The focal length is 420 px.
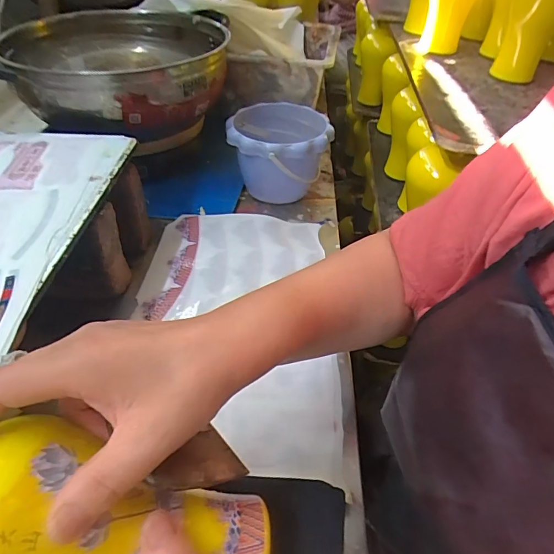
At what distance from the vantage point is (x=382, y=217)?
0.799 m

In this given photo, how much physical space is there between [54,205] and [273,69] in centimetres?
57.7

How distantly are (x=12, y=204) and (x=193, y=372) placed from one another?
32.8cm

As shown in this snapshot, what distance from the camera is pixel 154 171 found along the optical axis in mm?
677

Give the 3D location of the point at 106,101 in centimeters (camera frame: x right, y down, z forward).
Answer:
(-21.7, -22.4, 52.9)

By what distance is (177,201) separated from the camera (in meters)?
0.694

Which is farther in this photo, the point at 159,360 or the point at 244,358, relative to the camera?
the point at 244,358

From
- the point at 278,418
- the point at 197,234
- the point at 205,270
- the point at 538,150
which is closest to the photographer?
the point at 538,150

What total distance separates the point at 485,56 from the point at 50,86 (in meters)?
0.780

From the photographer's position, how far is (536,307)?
7.99 inches

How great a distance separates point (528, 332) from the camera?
0.200 m

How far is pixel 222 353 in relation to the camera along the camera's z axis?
0.224m

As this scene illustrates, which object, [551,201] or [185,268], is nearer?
[551,201]

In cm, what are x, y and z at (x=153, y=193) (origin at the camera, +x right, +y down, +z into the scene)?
(-20.0, -13.7, 67.5)

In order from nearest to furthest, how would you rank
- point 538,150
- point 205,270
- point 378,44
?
point 538,150, point 205,270, point 378,44

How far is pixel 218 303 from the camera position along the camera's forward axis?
520mm

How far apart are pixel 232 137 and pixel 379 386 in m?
0.403

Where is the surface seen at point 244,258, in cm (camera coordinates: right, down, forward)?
(-4.4, -2.6, 56.2)

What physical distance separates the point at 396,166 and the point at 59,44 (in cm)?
69.0

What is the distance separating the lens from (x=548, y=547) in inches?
6.91

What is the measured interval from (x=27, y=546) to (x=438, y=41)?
3.094 ft

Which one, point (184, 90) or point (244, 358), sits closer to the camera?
point (244, 358)

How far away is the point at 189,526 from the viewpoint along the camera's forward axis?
22.3cm
